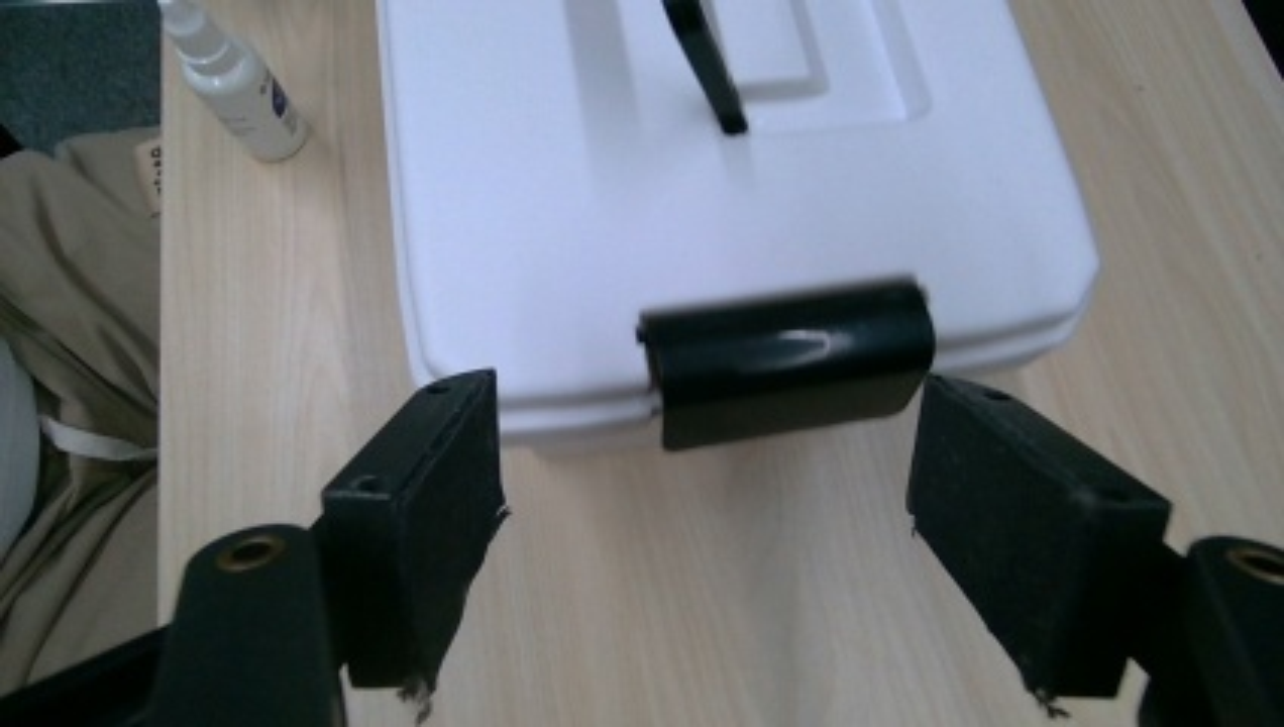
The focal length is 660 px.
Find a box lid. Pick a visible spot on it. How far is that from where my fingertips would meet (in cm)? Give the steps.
Where the fingertips would meet: pixel (693, 401), depth ≈ 11.2 cm
Box lid: pixel (713, 168), depth ≈ 16.8 cm
Ahead = object depth − fingertip depth = 16.8 − 11.2 = 5.6 cm
Right of the fingertips ≈ 1.0 cm
Down from the fingertips ≈ -5.6 cm
Total distance = √(ahead² + right² + down²) = √(5.6² + 1.0² + (-5.6)²) = 8.0 cm
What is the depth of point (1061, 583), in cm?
7.0
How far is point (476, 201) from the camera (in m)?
0.164
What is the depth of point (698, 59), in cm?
14.7
